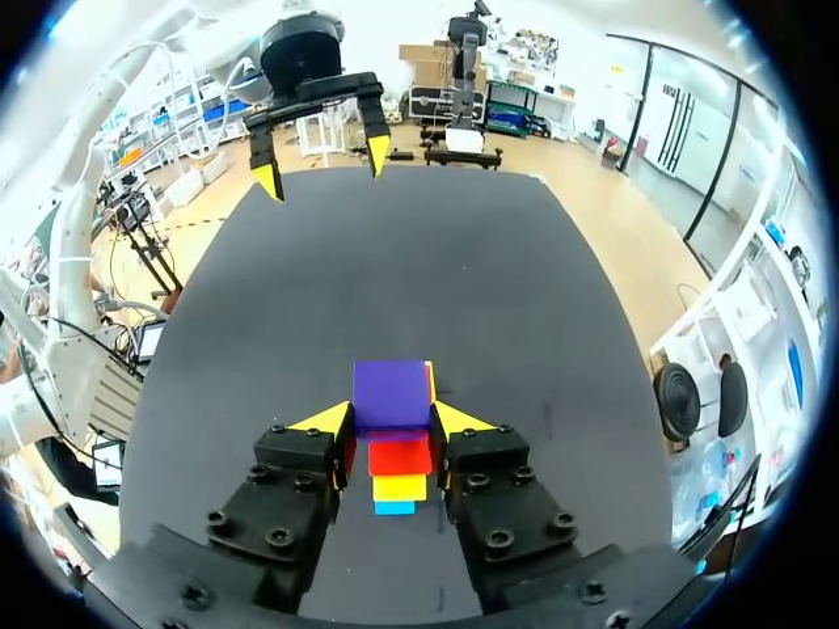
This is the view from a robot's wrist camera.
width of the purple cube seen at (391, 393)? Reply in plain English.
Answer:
About 29 mm, judging by the image.
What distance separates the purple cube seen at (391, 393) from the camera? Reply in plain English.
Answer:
I'd estimate 102 mm.
